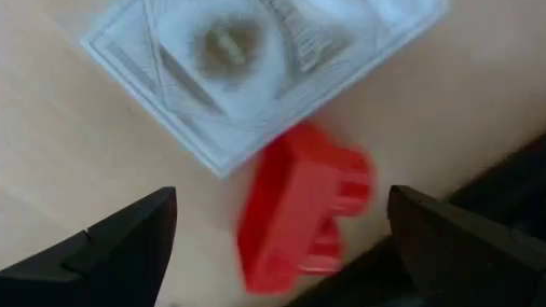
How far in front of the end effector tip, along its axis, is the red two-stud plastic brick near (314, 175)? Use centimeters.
around 2.2 cm
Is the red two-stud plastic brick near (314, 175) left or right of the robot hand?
right
